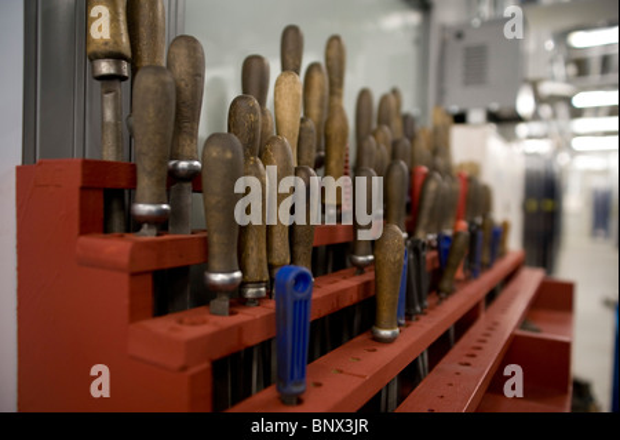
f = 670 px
| width of the worn wooden handle seen at (222, 199) in scene | 29 millimeters |
| the blue plastic handle seen at (292, 330) width (real) | 26 millimeters |
| the blue plastic handle seen at (292, 330) actual length | 108 millimeters |
